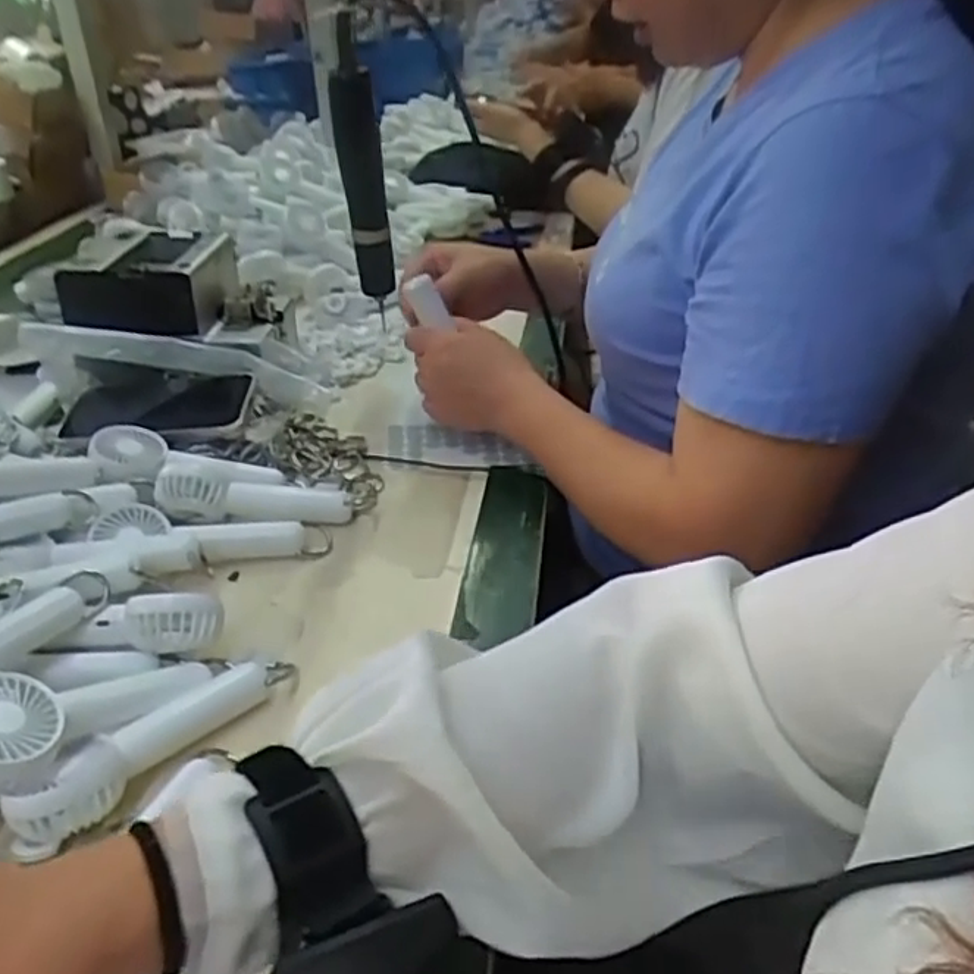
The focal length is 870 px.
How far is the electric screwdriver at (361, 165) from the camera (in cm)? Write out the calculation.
Opposite edges: (343, 7), (382, 324)
Physical size across the line of sight ≈ 28.0 cm
Apparent size = √((382 − 343)² + (324 − 7)²) = 319 px
Distance from the camera = focal length × physical size ÷ apparent size = 870 × 28.0 ÷ 319 = 76.4 cm
